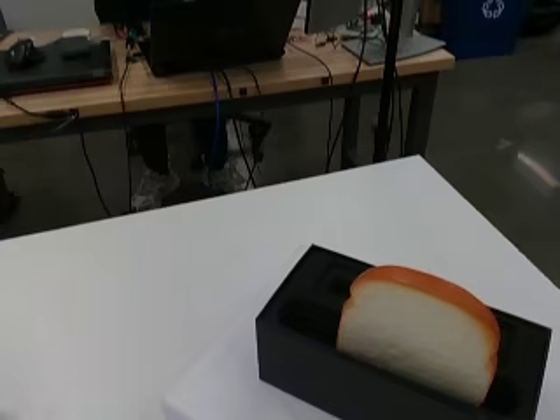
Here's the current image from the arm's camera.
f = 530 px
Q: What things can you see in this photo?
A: There is a slice of bread in a black box, a white table, a wooden desk with electronics and cables, and a blue recycling bin.
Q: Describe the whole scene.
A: A black box with a bread slice standing in it sits on a white tabletop in the foreground. Behind it is a wooden desk with a mouse, dark electronics and hanging cables, and a blue bin stands in the background on a dark floor.
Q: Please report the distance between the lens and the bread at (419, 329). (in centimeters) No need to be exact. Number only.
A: 35
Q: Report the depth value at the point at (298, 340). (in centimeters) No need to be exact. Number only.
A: 39
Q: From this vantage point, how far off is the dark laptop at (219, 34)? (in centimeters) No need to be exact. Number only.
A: 132
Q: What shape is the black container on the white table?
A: It is a rectangular box.
